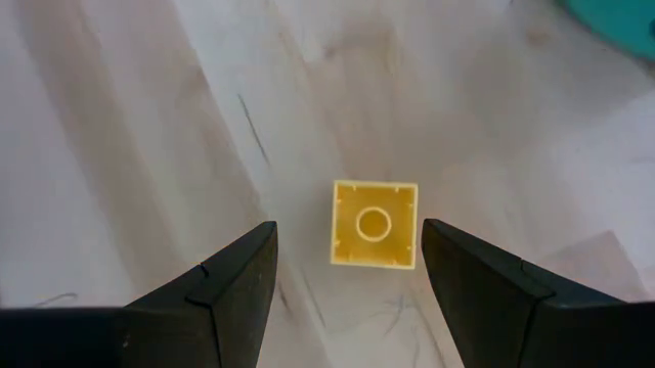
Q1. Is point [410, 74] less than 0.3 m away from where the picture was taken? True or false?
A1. true

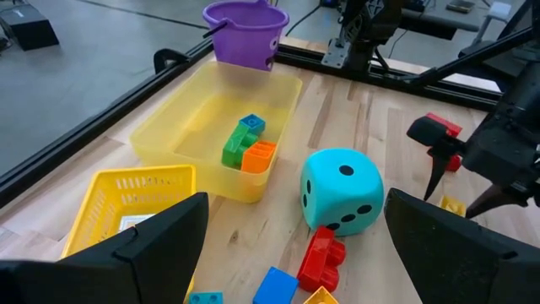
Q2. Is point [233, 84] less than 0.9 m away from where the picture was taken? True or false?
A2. true

